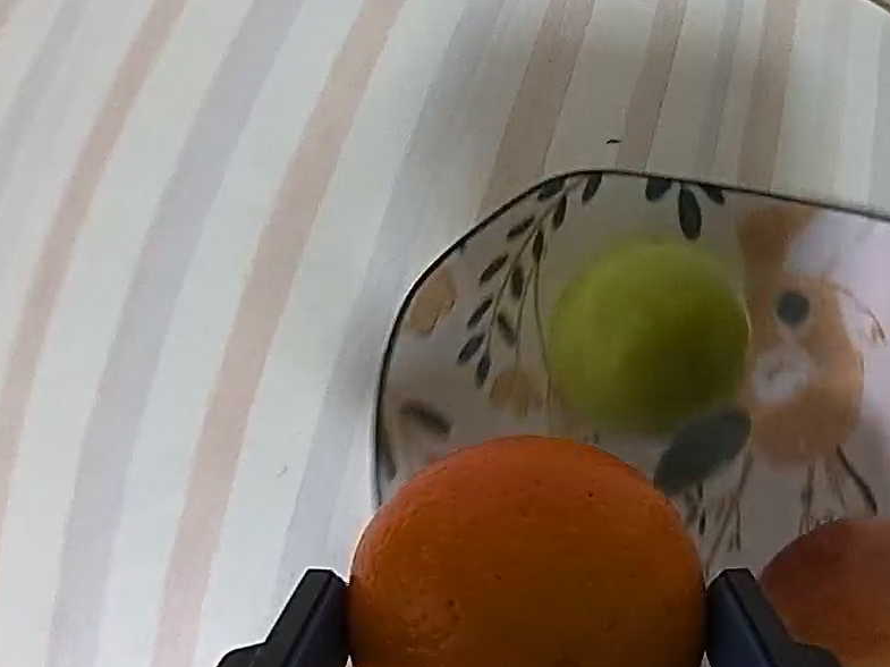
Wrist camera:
Check whether the width of the green apple seen at [647, 330] is under 2.9cm. Reply YES or NO.
=> NO
Depth of the orange seen at [528, 581] from the viewer?
=> 9.8cm
Kindly provide the distance between the orange seen at [528, 581] and the green apple seen at [647, 330].
=> 7.8cm
Work out how far the green apple seen at [647, 330] is from the camera's viewpoint.
=> 15.7cm
